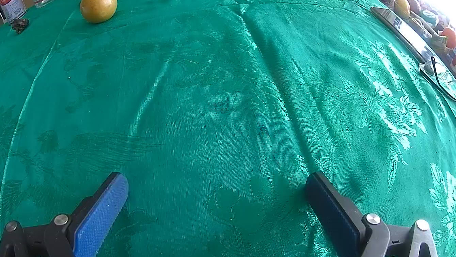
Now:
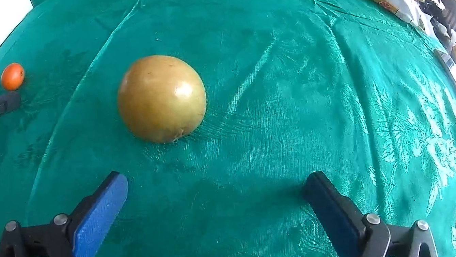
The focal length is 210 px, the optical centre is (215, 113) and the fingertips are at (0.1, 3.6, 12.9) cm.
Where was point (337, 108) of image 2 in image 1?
[248, 101]
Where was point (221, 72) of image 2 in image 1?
[122, 96]
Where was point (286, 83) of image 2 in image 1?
[187, 90]
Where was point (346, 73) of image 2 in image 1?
[259, 60]
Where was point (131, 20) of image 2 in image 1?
[49, 63]
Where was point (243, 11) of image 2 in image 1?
[146, 25]
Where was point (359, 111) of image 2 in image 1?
[275, 98]
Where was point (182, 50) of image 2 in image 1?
[89, 83]
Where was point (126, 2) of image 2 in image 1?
[46, 45]
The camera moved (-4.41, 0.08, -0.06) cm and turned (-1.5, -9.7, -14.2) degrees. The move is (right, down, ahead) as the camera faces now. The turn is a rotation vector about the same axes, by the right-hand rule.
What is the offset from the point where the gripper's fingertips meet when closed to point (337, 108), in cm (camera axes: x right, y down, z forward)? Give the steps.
In image 1: (248, 101)
Lens distortion: too large to triangulate
Depth by eye ≈ 13.9 cm
Right of the camera ≈ 9.2 cm
Down from the camera ≈ -0.4 cm
From the fingertips = (right, down, depth) - fingertips = (9.2, -0.4, 13.9) - (0.1, 3.6, 12.9) = (9.1, -4.0, 1.0) cm
Would the fingertips close on that exact spot? no
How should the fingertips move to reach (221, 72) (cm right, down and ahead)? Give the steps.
In image 1: (122, 96)
Lens distortion: too large to triangulate
Depth by eye ≈ 15.7 cm
Right of the camera = (x - centre x) * depth / focal length = (221 - 215) * 15.7 / 210 = 0.4 cm
Down from the camera = (y - centre y) * depth / focal length = (72 - 113) * 15.7 / 210 = -3.1 cm
From the fingertips = (right, down, depth) - fingertips = (0.4, -3.1, 15.7) - (0.1, 3.6, 12.9) = (0.3, -6.7, 2.8) cm
Would the fingertips close on that exact spot? no
